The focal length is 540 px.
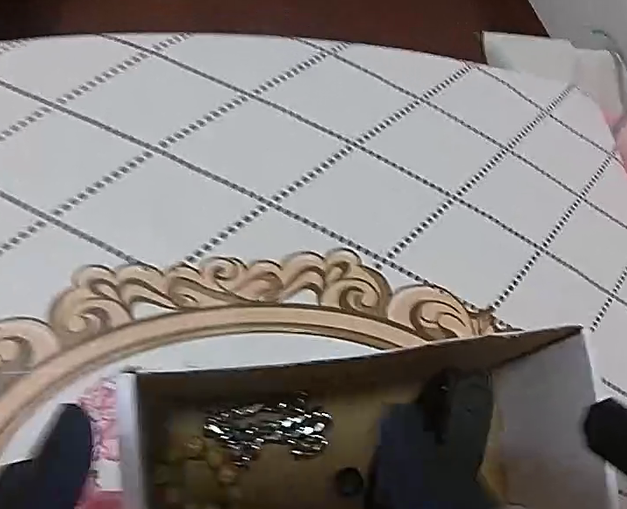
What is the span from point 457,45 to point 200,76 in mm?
912

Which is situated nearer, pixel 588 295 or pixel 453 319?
pixel 453 319

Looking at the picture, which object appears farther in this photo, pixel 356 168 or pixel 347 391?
pixel 356 168

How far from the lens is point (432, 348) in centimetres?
17.5

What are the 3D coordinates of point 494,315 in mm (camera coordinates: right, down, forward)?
(95, 31, 269)

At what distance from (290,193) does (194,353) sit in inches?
3.62

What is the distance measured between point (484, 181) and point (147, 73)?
0.199m

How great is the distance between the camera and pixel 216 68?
0.282m

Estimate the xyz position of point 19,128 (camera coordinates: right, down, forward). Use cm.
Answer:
(-14.7, -6.6, 23.7)

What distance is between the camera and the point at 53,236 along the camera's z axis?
222mm

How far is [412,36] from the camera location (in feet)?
3.318

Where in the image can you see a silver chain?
[272, 429]

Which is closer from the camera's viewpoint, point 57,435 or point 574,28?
point 57,435

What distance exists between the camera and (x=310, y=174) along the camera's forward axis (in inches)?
10.65

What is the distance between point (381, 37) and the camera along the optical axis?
0.985m

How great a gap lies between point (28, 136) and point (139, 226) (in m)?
0.079

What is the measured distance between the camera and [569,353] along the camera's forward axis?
203 mm

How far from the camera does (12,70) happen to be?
0.249 m
